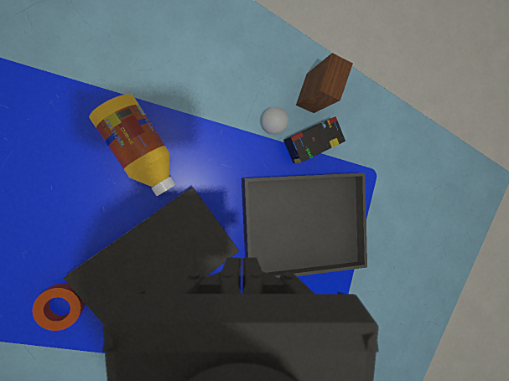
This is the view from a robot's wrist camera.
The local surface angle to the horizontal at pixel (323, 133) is 0 deg.
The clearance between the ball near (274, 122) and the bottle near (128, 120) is 14.1 cm.
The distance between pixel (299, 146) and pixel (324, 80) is 9.5 cm.
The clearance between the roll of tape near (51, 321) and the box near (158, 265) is 0.8 cm.
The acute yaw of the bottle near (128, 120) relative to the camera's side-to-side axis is 58 deg.
